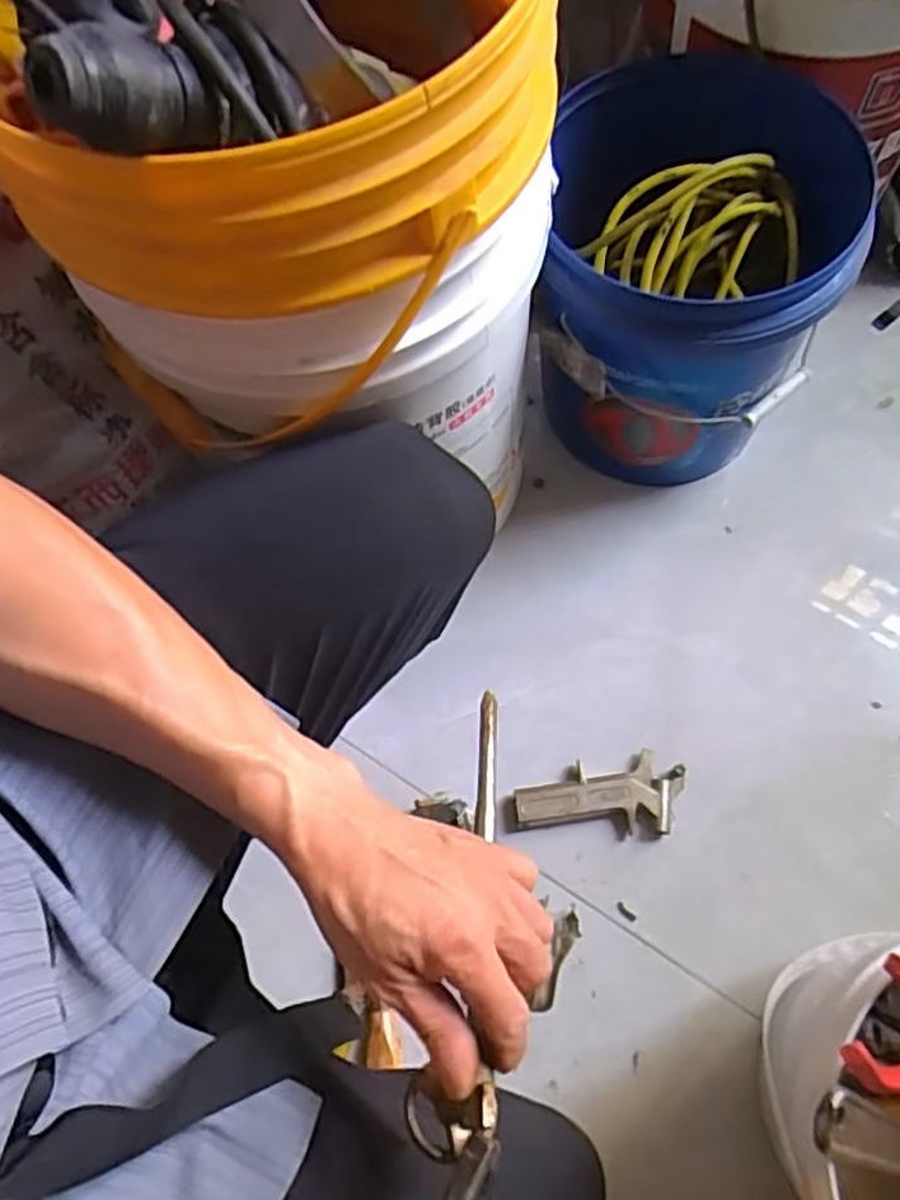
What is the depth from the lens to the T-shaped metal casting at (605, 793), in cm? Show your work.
Edge pixels: (502, 801), (672, 808)
Physical span across the view ≈ 14.4 cm
Apparent span = √((672 - 502)² + (808 - 801)²) = 170 px
Focal length ≈ 790 px
Depth = focal length · physical span / apparent span = 790 · 14.4 / 170 = 66.9 cm
